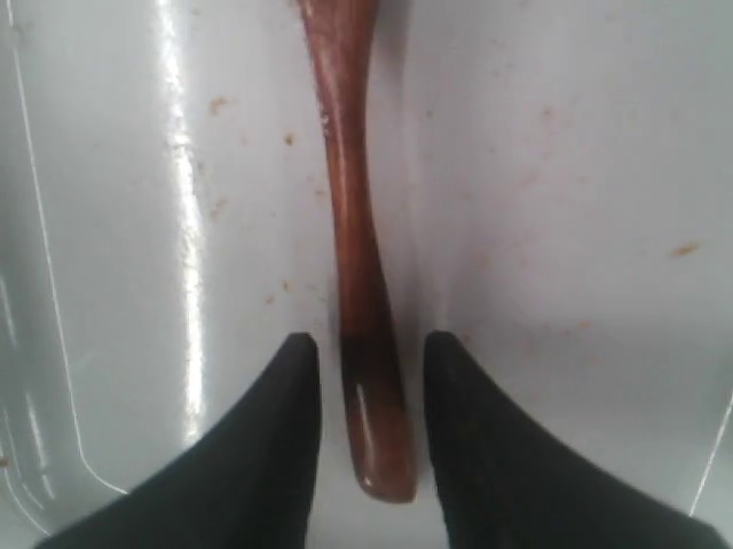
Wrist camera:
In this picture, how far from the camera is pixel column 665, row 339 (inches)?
5.2 inches
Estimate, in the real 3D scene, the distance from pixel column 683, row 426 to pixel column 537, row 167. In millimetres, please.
73 millimetres
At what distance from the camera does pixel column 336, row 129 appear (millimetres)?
111 millimetres
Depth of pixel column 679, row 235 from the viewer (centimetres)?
12.6 centimetres
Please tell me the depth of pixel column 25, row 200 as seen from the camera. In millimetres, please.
145 millimetres
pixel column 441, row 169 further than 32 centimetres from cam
No
